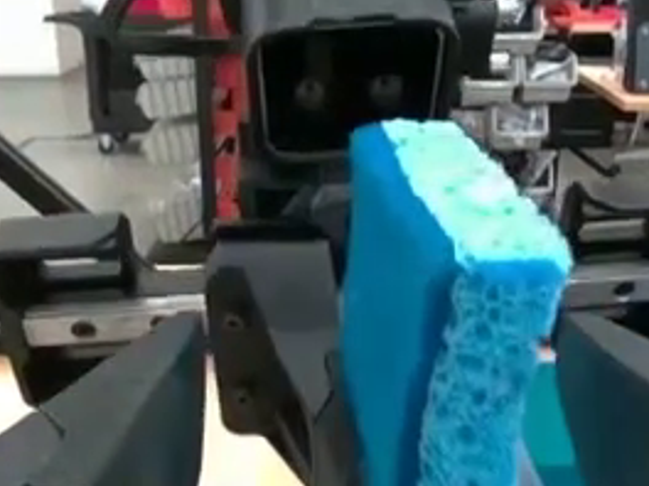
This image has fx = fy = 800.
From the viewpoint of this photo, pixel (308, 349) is 18 cm away.
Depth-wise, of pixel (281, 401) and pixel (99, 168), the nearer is pixel (281, 401).
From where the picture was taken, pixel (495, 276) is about 9 cm away.
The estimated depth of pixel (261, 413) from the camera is 20 cm.
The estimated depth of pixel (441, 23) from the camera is 17 cm.
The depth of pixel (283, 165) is 20 cm.
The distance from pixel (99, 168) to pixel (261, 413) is 348 cm.
